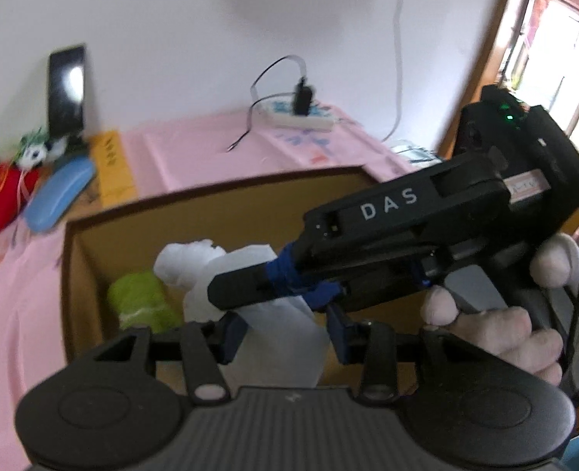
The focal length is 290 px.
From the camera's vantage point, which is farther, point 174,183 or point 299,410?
point 174,183

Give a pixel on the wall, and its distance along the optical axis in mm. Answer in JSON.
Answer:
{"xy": [210, 40], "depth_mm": 466}

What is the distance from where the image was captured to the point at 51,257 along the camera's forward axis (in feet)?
0.857

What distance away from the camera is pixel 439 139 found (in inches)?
55.10

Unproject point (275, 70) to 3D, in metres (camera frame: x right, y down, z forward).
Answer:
(-0.036, -0.393, 0.604)

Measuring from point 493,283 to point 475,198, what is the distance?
0.192 feet

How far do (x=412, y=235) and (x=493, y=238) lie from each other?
1.78 inches

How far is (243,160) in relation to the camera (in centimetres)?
48.9

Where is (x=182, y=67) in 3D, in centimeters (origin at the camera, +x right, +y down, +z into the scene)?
(-21.7, -33.6, 47.7)

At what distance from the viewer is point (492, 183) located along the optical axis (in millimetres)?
75

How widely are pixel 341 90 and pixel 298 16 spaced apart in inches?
11.45

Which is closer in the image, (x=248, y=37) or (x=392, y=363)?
(x=392, y=363)

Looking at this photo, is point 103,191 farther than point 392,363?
Yes

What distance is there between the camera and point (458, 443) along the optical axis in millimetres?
38

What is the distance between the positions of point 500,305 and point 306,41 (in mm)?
703

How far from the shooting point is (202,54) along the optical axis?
0.482 metres

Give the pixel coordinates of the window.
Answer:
(556, 59)

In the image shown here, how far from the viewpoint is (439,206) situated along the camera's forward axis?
0.081 meters

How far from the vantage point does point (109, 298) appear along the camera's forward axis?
226mm
